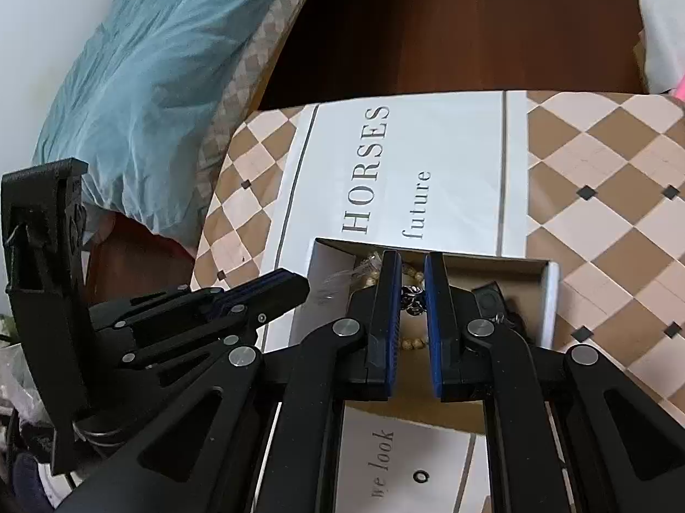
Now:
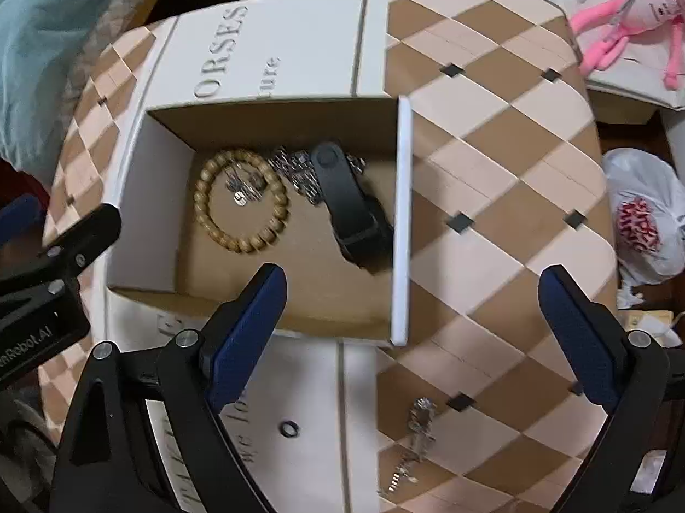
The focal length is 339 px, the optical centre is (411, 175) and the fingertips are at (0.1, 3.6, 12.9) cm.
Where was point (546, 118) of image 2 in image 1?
[662, 238]
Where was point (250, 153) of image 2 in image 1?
[412, 269]
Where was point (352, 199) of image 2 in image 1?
[506, 333]
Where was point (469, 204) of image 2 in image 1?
[591, 319]
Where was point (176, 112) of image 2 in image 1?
[349, 243]
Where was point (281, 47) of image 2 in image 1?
[429, 159]
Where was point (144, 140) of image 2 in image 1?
[317, 257]
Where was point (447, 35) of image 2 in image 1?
[581, 153]
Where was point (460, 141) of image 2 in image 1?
[589, 264]
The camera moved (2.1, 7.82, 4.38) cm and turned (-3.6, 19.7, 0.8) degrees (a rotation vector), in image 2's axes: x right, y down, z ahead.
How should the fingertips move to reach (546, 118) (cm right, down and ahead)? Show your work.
Same point in image 1: (662, 238)
Lens distortion: too large to triangulate
Depth ≈ 24.2 cm
Right of the camera ≈ 10.3 cm
Down from the camera ≈ -4.4 cm
Offset = (right, down, depth) − fingertips = (10.3, -4.4, 24.2) − (0.1, 3.6, 12.9) = (10.2, -8.0, 11.3) cm
Between the fingers? no
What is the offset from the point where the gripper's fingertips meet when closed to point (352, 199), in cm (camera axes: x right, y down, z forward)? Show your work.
Same point in image 1: (506, 333)
Lens distortion: too large to triangulate
Depth ≈ 16.9 cm
Right of the camera = (x − centre x) × depth ÷ focal length = (352 − 411) × 16.9 ÷ 339 = -2.9 cm
Down from the camera = (y − centre y) × depth ÷ focal length = (199 − 175) × 16.9 ÷ 339 = 1.2 cm
Offset = (right, down, depth) − fingertips = (-2.9, 1.2, 16.9) − (0.1, 3.6, 12.9) = (-3.0, -2.4, 4.0) cm
Between the fingers? no
